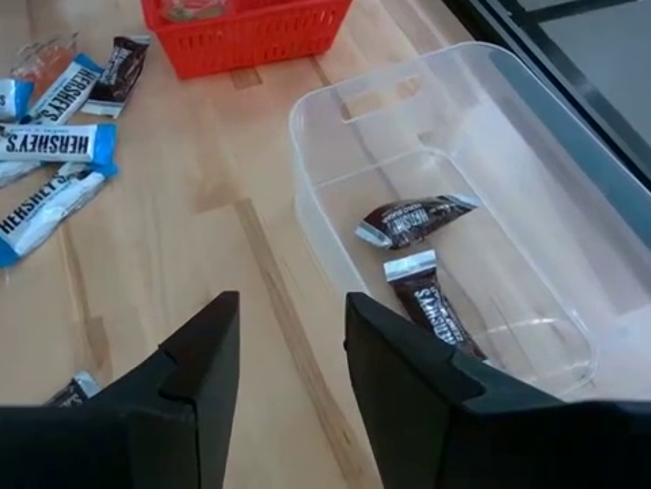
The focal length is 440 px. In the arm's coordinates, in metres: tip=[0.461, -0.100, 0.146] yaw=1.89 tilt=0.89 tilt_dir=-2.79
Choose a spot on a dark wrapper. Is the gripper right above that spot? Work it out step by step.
Dark wrapper: pixel (403, 222)
Going straight down, the gripper lands at: (290, 415)
Gap right in the image: about 0.069 m
Gap up in the image: about 0.105 m
Image right, in the arm's axes = (cos(yaw), sin(yaw)) = (cos(1.89), sin(1.89)) = (-0.314, 0.949)
Image up, in the arm's axes = (-sin(yaw), cos(yaw)) = (-0.949, -0.314)
Move = gap right * image right + gap up * image up = 0.069 * (-0.314, 0.949) + 0.105 * (-0.949, -0.314) = (-0.121, 0.033) m
New position = tip + move = (0.461, -0.100) + (-0.121, 0.033) = (0.340, -0.067) m
Distance to move = sqrt((-0.121)^2 + 0.033^2) = 0.125 m
Lined up (within 0.02 m)? 0.125 >= 0.02, so no
